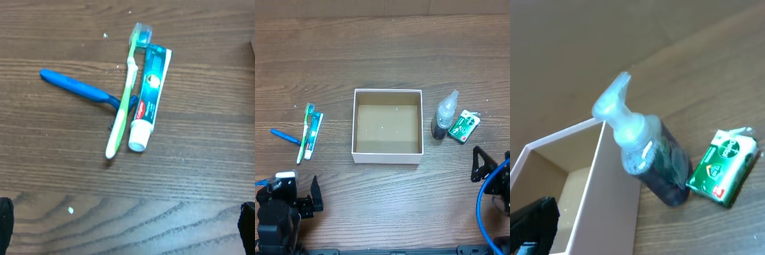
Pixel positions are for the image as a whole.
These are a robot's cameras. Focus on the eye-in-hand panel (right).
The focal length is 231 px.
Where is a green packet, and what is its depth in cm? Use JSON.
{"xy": [727, 170], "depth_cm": 26.8}
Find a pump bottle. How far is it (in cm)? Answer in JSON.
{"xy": [651, 159], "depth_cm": 24.3}
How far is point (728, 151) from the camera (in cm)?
28.3
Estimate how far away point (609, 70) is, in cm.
66.3
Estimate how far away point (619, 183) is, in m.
0.306
